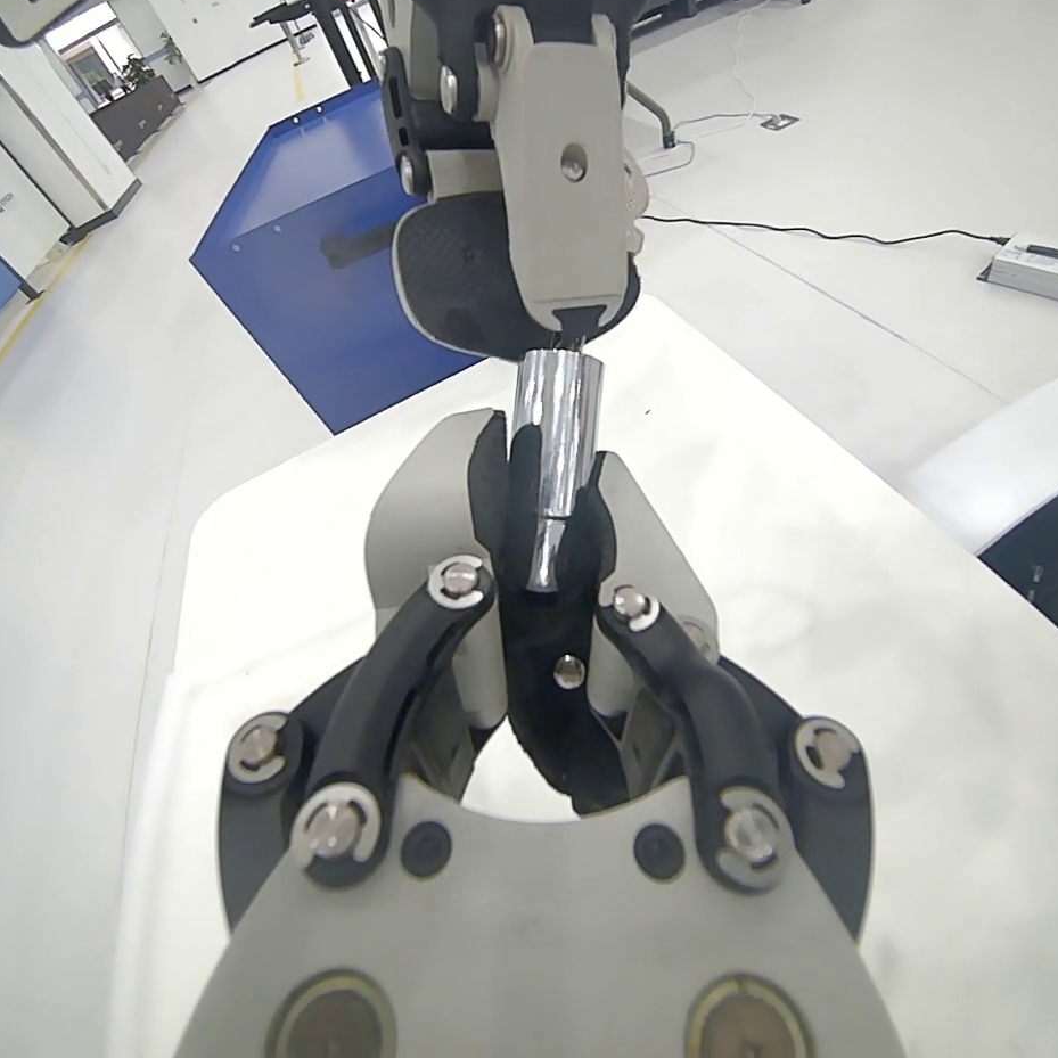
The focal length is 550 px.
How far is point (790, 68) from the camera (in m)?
2.601
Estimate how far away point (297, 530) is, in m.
0.554
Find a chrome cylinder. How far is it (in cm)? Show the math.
Location: (558, 387)
Opposite edges: (540, 590), (561, 350)
Size in the image = sqrt((561 - 540)^2 + (590 - 350)^2) = 241 px
Physical size: about 5.0 cm
Depth = focal length * physical size / size in the image = 550 * 5.0 / 241 = 11.4 cm
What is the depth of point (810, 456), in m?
0.430
